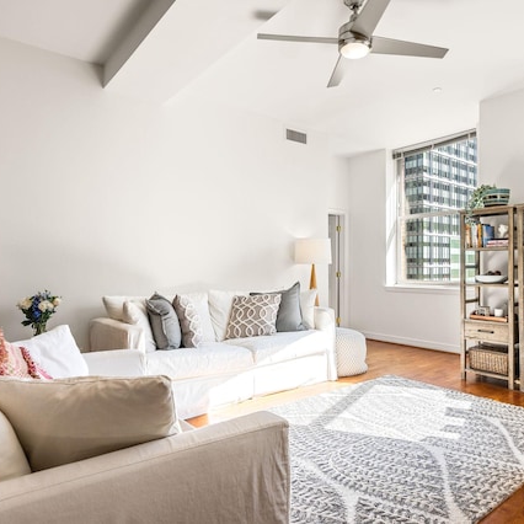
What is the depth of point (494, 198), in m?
3.932
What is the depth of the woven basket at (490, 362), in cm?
385.5
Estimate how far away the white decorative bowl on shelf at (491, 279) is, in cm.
395.9
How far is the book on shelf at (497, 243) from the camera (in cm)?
385.2
